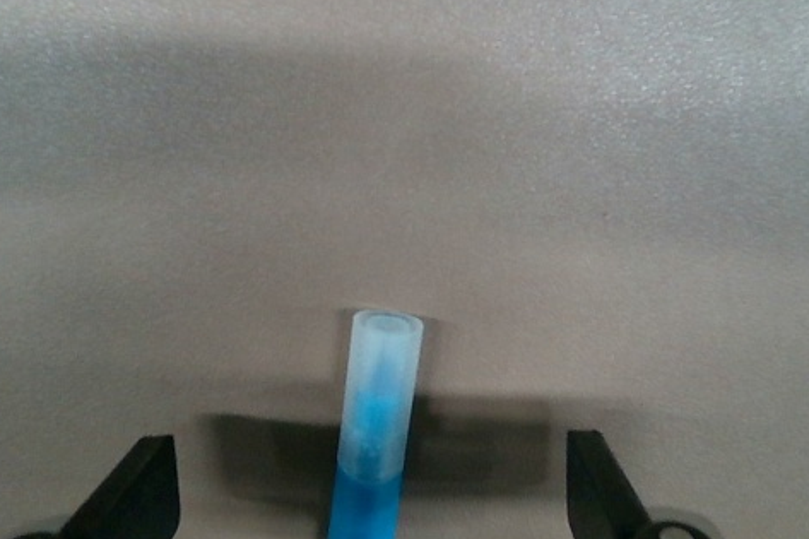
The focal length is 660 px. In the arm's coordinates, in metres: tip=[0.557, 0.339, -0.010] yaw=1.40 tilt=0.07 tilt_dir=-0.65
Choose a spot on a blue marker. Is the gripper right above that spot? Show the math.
Blue marker: at (370, 447)
Going straight down, the gripper lands at: (372, 444)
Offset right in the picture ~ 0.002 m
Offset up in the picture ~ 0.008 m
Picture right, in the arm's axes = (cos(yaw), sin(yaw)) = (cos(1.40), sin(1.40)) = (0.170, 0.985)
Picture up, in the arm's axes = (-sin(yaw), cos(yaw)) = (-0.985, 0.170)
Move = offset right * picture right + offset up * picture up = 0.002 * (0.170, 0.985) + 0.008 * (-0.985, 0.170) = (-0.008, 0.003) m
Target = tip + move = (0.557, 0.339) + (-0.008, 0.003) = (0.549, 0.342) m
Distance to move = sqrt((-0.008)**2 + 0.003**2) = 0.009 m
Lined up (within 0.02 m)? 0.009 < 0.02, so yes
